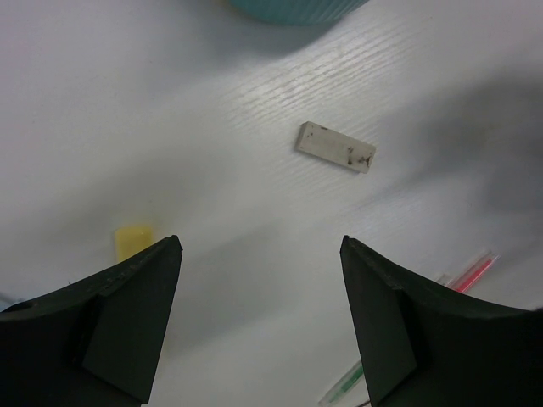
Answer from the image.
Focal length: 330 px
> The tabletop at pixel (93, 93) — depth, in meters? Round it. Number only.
0.21
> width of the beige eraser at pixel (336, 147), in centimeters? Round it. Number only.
2
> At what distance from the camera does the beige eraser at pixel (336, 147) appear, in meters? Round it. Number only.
0.23
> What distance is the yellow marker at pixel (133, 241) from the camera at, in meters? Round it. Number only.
0.22
